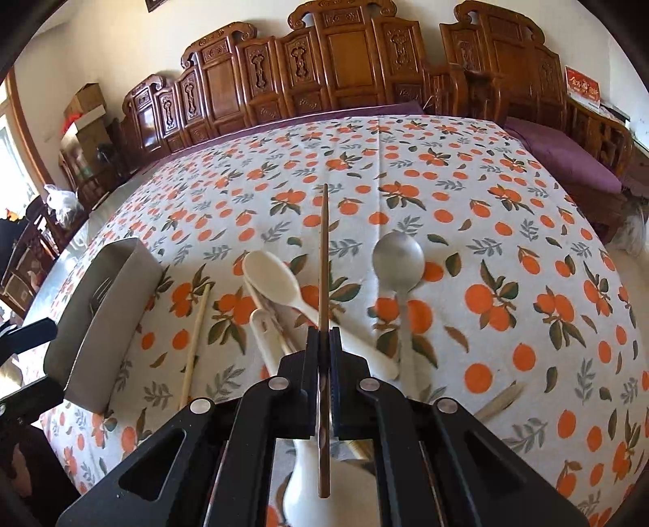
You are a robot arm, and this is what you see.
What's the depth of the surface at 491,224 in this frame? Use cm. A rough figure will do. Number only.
21
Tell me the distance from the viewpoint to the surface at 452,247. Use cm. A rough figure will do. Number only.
20
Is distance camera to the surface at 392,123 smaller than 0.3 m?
no
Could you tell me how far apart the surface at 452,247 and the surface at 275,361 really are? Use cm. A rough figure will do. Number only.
18
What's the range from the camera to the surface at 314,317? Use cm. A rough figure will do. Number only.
18
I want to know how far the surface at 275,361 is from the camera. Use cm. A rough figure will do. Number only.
16
